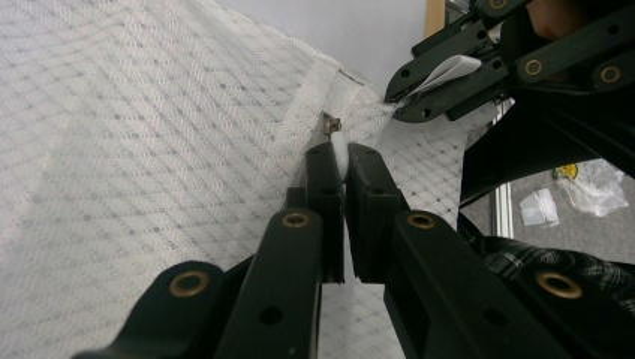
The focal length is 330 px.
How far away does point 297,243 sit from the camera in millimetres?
68

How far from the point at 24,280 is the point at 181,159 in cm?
6.1

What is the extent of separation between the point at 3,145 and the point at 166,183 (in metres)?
0.052

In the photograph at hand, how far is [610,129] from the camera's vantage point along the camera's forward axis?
0.705 feet

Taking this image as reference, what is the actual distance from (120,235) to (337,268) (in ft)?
0.265

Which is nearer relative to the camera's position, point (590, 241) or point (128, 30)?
point (128, 30)

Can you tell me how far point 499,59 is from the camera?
116mm

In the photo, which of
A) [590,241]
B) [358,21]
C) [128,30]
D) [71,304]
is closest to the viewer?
[71,304]

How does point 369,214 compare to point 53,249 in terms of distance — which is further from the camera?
point 53,249

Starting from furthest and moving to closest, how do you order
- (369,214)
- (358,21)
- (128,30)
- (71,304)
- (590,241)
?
(590,241), (358,21), (128,30), (71,304), (369,214)

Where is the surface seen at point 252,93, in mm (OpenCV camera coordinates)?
(-27, -36, 136)

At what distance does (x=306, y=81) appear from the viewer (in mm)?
144

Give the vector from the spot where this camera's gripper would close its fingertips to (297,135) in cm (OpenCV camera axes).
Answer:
(-1.9, -2.1, 2.8)

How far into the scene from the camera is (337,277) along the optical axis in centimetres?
8.8

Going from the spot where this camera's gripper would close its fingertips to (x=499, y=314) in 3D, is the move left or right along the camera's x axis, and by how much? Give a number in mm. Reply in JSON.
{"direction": "right", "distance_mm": 18}

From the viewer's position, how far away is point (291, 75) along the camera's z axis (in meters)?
0.143

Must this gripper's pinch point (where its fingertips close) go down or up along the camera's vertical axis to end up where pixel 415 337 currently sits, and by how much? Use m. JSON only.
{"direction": "down", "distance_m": 0.031}

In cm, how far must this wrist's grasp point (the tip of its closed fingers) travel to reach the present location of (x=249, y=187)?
4.4

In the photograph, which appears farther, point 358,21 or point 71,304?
point 358,21

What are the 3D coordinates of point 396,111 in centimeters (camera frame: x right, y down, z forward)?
(3.3, -2.9, 13.5)

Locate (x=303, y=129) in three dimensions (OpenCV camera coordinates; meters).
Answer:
(-0.006, -0.022, 0.140)

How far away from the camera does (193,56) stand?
5.12 inches

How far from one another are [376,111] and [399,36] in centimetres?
9.5

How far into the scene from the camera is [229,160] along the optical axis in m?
0.132

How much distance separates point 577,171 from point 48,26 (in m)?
1.373

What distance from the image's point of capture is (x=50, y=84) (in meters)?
0.120

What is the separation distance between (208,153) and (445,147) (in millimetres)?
108
